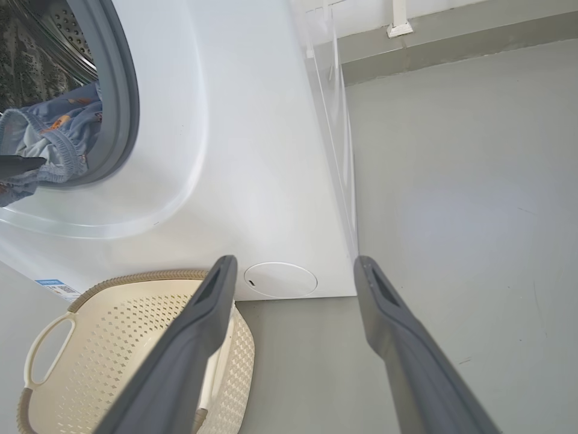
By my estimate, the spot at 3,60 is 0.489 meters from the camera.
The segment joining the spot at 504,304 and the spot at 240,389 has a length of 0.357 meters.
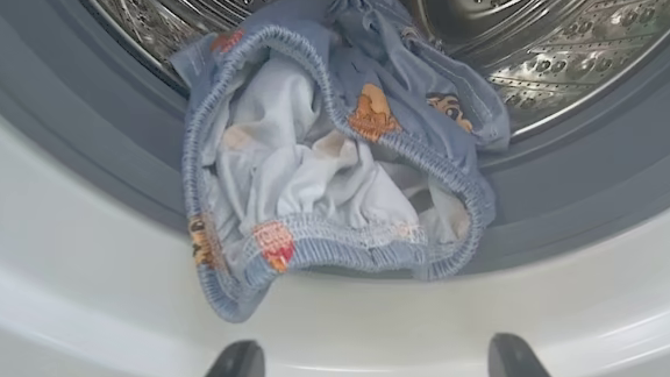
By my estimate, the spot at 11,360 is 0.262 meters from the camera.
The segment joining the spot at 11,360 and the spot at 7,308 has a length of 0.030 meters.
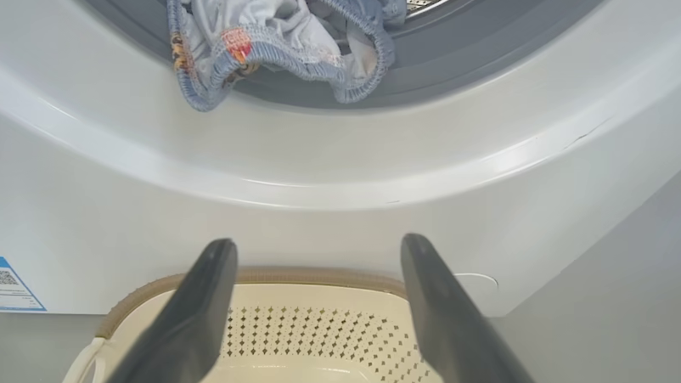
By my estimate, the spot at 524,244 is 0.370 meters from the camera.
The segment joining the spot at 477,76 and the spot at 662,12 has a length of 0.104 meters.
